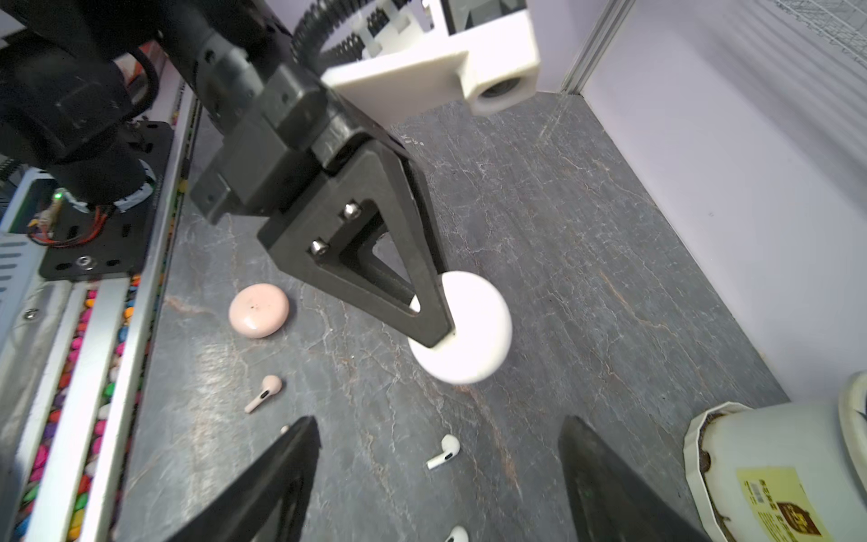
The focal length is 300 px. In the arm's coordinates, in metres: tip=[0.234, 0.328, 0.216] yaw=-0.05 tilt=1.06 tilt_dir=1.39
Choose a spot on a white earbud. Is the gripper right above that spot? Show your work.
White earbud: at (449, 441)
Where the gripper would land: (382, 463)
Gap right in the picture ≈ 0.058 m
Gap up in the picture ≈ 0.016 m
Picture right, in the arm's axes = (cos(yaw), sin(yaw)) = (cos(-0.05), sin(-0.05)) = (0.999, -0.050)
Picture up, in the arm's axes = (-sin(yaw), cos(yaw)) = (0.050, 0.999)
Move = gap right * picture right + gap up * picture up = 0.058 * (0.999, -0.050) + 0.016 * (0.050, 0.999) = (0.059, 0.013) m
Target = tip + move = (0.234, 0.328) + (0.059, 0.013) = (0.293, 0.341) m
Length of the move = sqrt(0.059^2 + 0.013^2) = 0.060 m
Lined up (within 0.02 m)? 0.060 >= 0.02, so no
